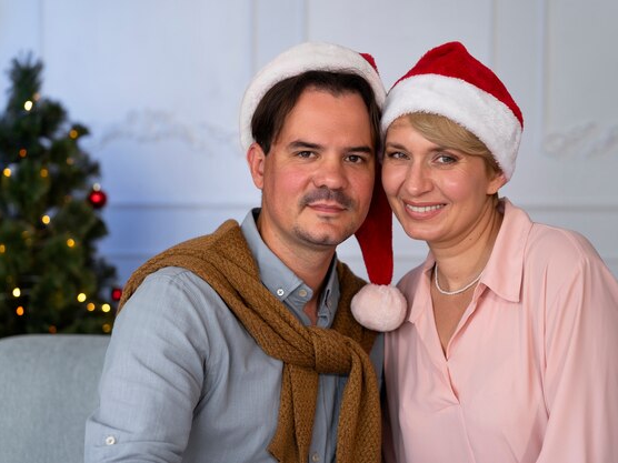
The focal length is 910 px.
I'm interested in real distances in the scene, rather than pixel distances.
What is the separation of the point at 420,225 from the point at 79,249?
159 centimetres

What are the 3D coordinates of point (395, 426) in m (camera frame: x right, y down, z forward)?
(0.19, 0.44, 2.05)

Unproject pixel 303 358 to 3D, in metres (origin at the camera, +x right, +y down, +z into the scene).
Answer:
(-0.01, 0.26, 1.88)

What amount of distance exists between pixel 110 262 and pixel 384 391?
2200 millimetres

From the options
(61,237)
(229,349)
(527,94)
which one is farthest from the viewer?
(527,94)

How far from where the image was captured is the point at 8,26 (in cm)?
409

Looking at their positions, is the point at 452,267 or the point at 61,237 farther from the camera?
the point at 61,237

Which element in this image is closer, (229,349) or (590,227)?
(229,349)

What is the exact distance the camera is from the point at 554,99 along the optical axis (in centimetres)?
369

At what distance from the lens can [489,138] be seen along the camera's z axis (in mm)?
1854

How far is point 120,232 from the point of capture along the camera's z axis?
13.3 ft

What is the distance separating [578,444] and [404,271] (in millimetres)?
2256

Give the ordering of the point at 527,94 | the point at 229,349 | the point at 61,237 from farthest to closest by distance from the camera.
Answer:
the point at 527,94 > the point at 61,237 > the point at 229,349

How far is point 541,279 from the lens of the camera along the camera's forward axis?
172 cm

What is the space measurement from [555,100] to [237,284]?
2230 millimetres

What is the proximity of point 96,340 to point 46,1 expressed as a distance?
88.6 inches

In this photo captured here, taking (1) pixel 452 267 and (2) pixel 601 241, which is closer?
(1) pixel 452 267

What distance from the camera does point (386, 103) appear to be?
2004 millimetres

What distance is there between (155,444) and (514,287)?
2.45 feet

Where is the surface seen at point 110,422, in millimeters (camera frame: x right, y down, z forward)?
(-358, 345, 1643)

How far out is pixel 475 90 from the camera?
6.12ft

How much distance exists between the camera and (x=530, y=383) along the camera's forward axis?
1.72 metres

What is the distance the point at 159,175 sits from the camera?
4.01 m
